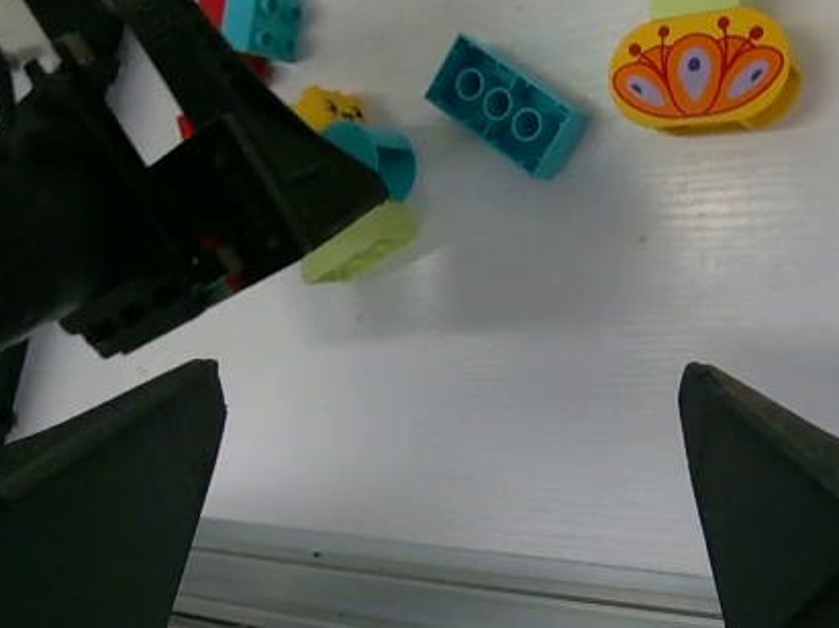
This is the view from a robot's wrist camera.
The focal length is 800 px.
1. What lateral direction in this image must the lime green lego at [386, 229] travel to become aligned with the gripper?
right
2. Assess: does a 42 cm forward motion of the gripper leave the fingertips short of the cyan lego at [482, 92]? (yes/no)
No
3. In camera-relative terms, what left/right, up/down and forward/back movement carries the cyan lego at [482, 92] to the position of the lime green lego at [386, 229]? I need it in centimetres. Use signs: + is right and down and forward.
-4.2, 5.5, 2.4
